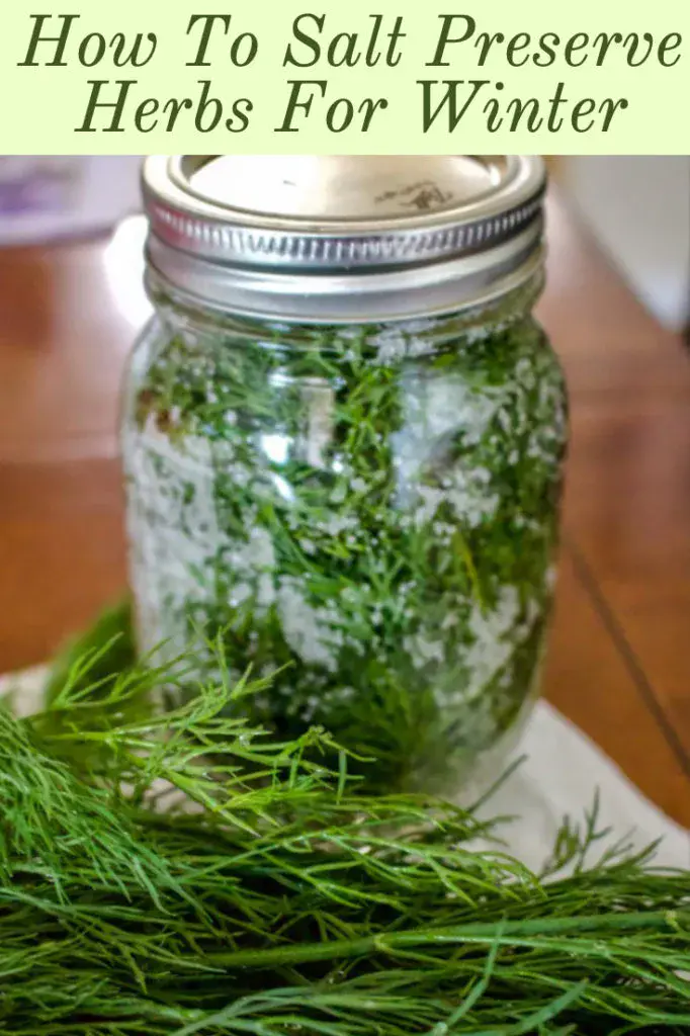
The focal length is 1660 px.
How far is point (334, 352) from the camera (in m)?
0.296
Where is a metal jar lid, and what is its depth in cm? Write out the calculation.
Position in the image: (345, 233)
Edges: (149, 233), (541, 230)
Size in the image = sqrt((541 - 149)^2 + (233 - 230)^2) = 392 px
Actual size ≈ 6.9 cm
Depth = focal length * actual size / size in the image = 1660 * 6.9 / 392 = 29.2 cm
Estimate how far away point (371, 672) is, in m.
0.314
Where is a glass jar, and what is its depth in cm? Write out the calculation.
Position in the image: (351, 488)
Edges: (268, 162), (424, 788)
Size in the image = sqrt((424 - 268)^2 + (788 - 162)^2) = 645 px
Actual size ≈ 12.1 cm
Depth = focal length * actual size / size in the image = 1660 * 12.1 / 645 = 31.1 cm
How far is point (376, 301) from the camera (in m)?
0.289
